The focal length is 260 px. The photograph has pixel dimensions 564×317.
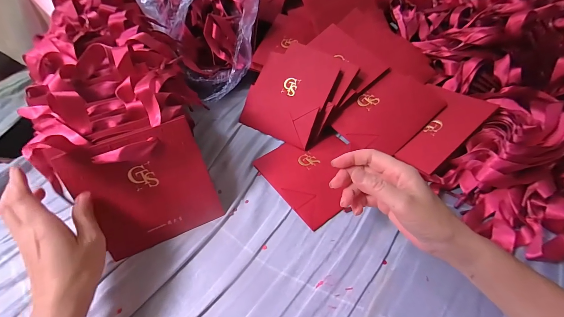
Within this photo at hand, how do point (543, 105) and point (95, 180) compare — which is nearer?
point (95, 180)

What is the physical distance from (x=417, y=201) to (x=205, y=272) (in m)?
0.243

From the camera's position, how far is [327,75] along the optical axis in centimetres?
41.1

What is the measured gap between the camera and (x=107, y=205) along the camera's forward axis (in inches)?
11.69

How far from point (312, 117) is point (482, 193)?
0.247m

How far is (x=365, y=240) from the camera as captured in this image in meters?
0.319

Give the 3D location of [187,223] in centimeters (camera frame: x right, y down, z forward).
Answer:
(-12.2, 8.4, 33.4)

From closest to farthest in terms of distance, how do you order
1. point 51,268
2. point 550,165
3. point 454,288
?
point 51,268 → point 454,288 → point 550,165

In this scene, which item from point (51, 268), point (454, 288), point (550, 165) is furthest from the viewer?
point (550, 165)

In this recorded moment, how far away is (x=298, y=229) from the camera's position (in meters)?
0.331

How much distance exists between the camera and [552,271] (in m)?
0.286

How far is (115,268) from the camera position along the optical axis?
1.029ft

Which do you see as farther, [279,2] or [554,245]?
[279,2]

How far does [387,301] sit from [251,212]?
0.618ft

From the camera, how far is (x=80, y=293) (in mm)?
233

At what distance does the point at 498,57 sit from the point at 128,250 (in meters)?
0.601

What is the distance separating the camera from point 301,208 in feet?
1.129

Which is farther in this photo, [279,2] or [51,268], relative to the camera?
[279,2]

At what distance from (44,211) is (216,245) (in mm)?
173

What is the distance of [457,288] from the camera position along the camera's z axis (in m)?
0.276

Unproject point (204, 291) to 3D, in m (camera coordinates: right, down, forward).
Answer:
(-0.087, 0.149, 0.290)

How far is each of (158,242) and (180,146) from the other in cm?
12.9

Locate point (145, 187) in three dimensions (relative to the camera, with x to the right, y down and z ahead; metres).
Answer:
(-0.162, 0.034, 0.306)
